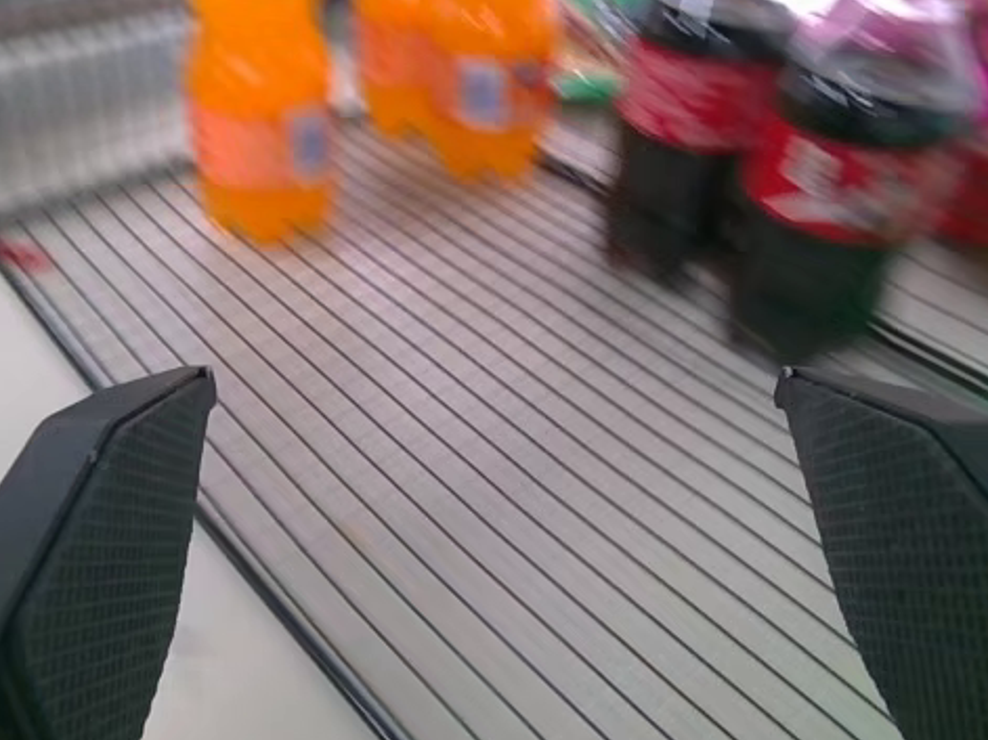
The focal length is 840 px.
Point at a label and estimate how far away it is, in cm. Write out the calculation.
Pixel: (705, 105)
Opposite edges: (686, 147), (703, 58)
Apparent size = sqrt((703 - 686)^2 + (147 - 58)^2) = 91 px
True size ≈ 3.2 cm
Distance = focal length * true size / apparent size = 840 * 3.2 / 91 = 29.5 cm
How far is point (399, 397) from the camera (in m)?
0.305
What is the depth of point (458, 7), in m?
0.381
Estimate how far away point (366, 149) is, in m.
0.450
